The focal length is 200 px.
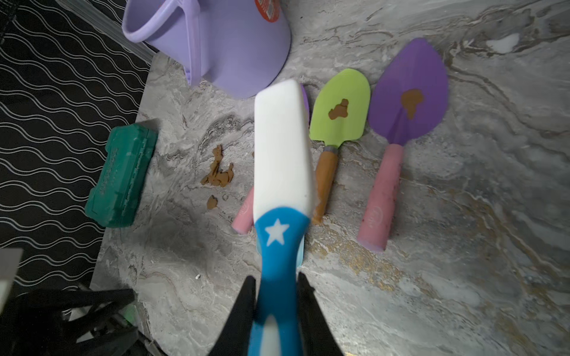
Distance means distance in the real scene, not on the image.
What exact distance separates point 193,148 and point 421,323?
436mm

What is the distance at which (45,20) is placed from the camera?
53.5 centimetres

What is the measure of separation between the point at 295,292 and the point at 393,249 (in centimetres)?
16.6

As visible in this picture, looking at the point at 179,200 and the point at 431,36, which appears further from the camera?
the point at 179,200

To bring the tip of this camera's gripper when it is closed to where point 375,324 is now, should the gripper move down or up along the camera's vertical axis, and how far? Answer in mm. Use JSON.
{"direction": "down", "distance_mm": 86}

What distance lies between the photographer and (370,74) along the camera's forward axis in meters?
0.257

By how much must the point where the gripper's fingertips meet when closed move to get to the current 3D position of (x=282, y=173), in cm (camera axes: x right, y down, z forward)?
(0.3, -5.1, 1.1)

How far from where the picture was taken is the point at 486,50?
197 mm

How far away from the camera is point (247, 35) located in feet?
0.874

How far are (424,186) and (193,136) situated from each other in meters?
0.419

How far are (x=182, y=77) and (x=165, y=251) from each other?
1.363 ft

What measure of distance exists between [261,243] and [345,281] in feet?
0.548

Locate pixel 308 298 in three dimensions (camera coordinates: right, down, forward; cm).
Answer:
(1.2, 4.3, 7.4)

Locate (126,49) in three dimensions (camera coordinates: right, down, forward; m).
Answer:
(-0.519, -0.403, 0.690)

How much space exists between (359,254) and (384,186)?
2.92 inches

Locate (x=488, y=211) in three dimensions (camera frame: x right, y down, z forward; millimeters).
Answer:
(182, 30, 171)

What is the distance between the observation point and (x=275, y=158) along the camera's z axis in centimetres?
11.2

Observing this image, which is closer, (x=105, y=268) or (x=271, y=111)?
(x=271, y=111)

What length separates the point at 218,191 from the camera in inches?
14.02

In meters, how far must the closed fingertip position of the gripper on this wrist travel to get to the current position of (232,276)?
0.232

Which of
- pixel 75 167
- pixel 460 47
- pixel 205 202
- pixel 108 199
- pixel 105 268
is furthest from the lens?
pixel 75 167

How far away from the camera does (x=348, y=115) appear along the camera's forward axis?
10.03 inches

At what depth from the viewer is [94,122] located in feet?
2.005

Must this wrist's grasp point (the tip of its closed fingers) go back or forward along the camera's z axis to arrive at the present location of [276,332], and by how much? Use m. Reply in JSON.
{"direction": "back", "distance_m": 0.027}

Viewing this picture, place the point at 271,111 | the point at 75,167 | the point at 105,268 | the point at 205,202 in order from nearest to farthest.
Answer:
the point at 271,111 → the point at 205,202 → the point at 105,268 → the point at 75,167

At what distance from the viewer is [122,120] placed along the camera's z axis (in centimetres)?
67.2

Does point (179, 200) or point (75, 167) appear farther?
point (75, 167)
